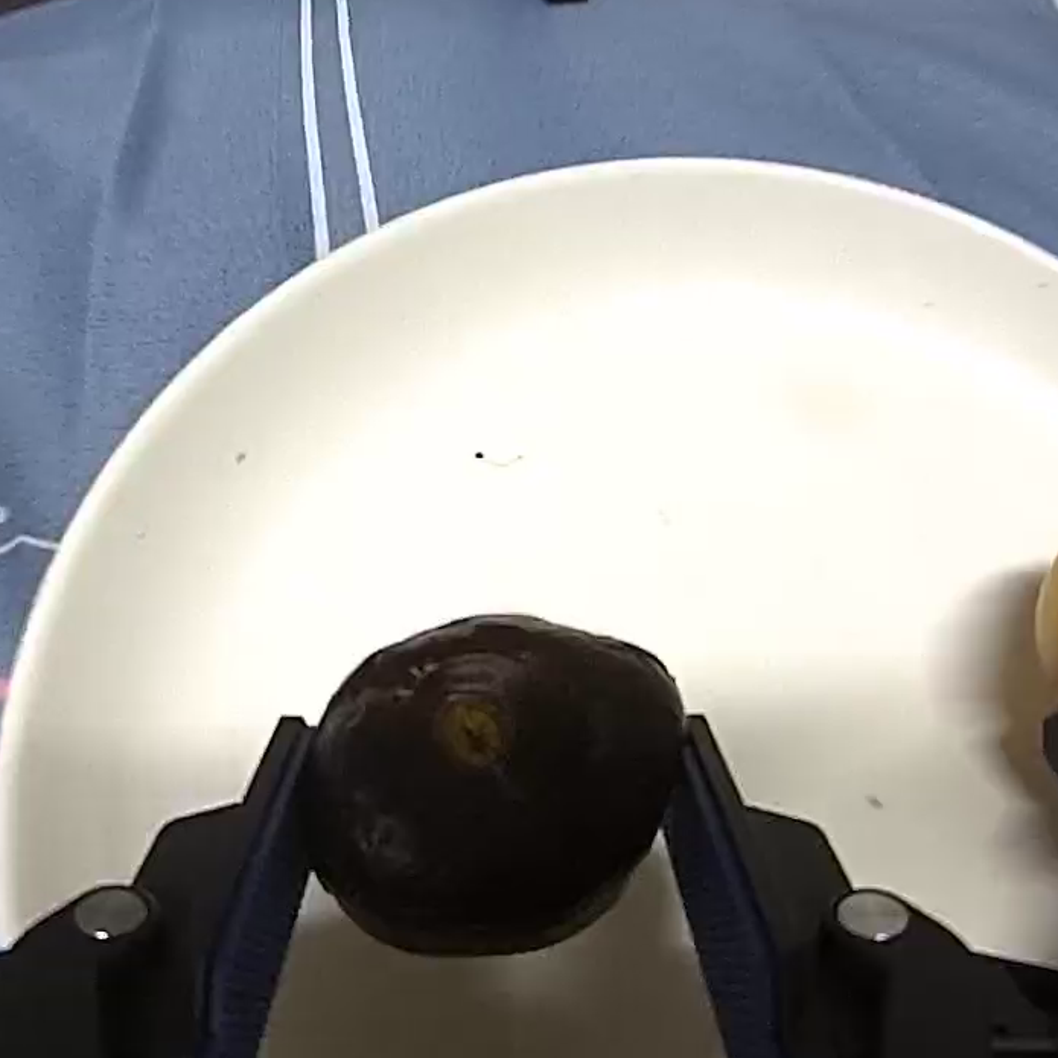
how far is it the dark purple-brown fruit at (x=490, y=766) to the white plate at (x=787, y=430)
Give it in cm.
11.2 centimeters
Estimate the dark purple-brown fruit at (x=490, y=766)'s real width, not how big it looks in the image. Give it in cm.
4.3 centimeters
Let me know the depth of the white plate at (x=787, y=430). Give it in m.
0.185 meters
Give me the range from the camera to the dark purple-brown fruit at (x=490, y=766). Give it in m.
0.103 meters
